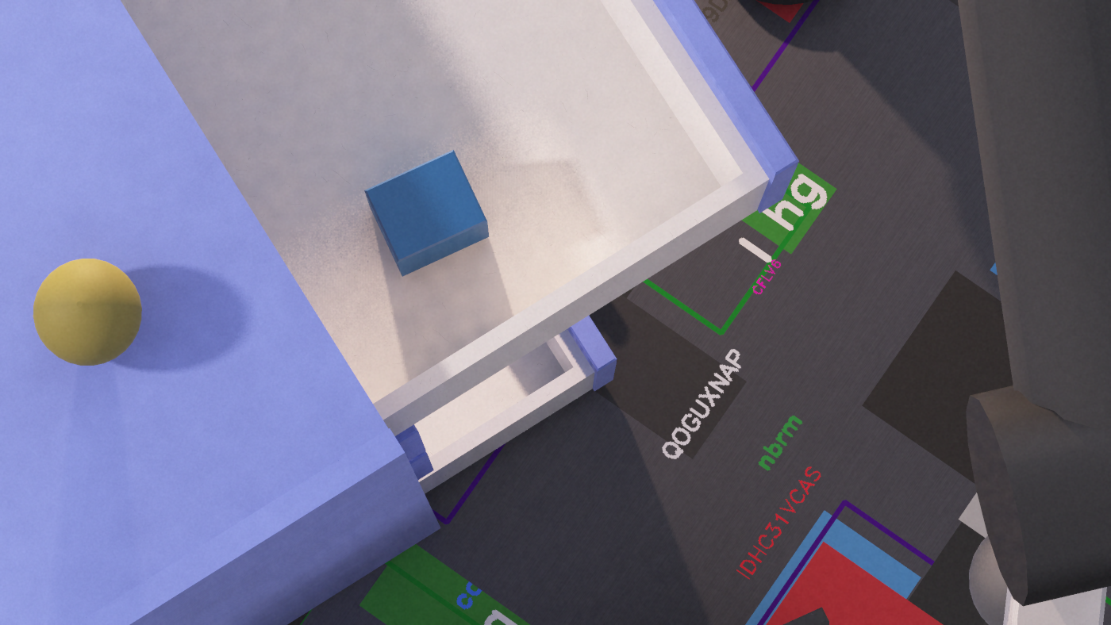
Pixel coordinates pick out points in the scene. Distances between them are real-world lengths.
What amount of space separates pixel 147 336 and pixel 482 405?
436 millimetres

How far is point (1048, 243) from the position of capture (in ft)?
3.388

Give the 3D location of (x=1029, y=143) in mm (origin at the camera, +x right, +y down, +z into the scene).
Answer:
(162, -58, 1027)

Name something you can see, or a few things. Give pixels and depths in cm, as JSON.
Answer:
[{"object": "block", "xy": [428, 212], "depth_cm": 128.5}]

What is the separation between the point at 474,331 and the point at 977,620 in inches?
17.33

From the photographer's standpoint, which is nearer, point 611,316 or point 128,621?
point 128,621

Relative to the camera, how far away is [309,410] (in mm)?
1212

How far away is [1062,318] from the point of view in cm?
103.8

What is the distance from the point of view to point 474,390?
1.632 m

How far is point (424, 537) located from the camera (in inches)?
64.20

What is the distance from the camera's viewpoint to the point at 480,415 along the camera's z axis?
1.630 m

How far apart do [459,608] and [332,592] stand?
0.074m

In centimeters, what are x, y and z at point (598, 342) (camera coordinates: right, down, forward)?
(2.2, 1.5, 154.7)

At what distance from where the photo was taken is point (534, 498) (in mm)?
1641

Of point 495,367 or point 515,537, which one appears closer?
point 495,367

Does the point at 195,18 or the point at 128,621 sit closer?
the point at 128,621

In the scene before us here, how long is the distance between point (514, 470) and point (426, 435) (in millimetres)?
54

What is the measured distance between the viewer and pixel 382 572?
163.5 cm
